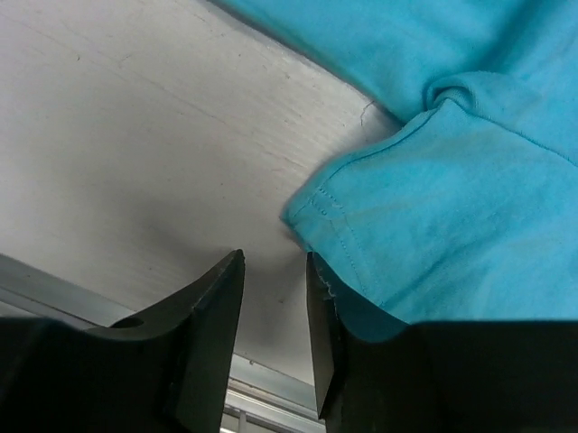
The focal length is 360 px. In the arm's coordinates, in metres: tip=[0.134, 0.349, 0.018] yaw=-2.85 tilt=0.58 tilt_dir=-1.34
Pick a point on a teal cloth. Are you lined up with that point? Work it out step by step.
Teal cloth: pixel (446, 220)
Going straight down, the gripper lands at: (274, 256)
Error right in the image ~ 0.072 m
Error up in the image ~ 0.017 m
Image right, in the arm's axes = (cos(yaw), sin(yaw)) = (cos(-2.85), sin(-2.85)) = (-0.958, -0.287)
Image up, in the arm's axes = (-sin(yaw), cos(yaw)) = (0.287, -0.958)
Move = error right * image right + error up * image up = 0.072 * (-0.958, -0.287) + 0.017 * (0.287, -0.958) = (-0.064, -0.037) m
Goal = tip + move = (0.134, 0.349) + (-0.064, -0.037) = (0.070, 0.312) m
Length of the move = sqrt((-0.064)**2 + (-0.037)**2) = 0.074 m
Lined up (within 0.02 m)? 0.074 >= 0.02, so no
